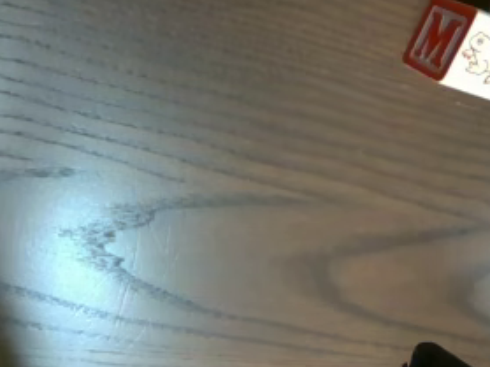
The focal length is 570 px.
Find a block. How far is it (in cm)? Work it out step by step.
Pixel: (468, 46)
Edges: (453, 87), (482, 11)
Apparent size = √((482 - 453)² + (87 - 11)²) = 81 px
True size ≈ 2.9 cm
Distance from the camera = focal length × true size / apparent size = 570 × 2.9 / 81 = 20.4 cm
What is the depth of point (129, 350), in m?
0.286
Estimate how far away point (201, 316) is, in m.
0.286
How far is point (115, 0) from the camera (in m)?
0.206
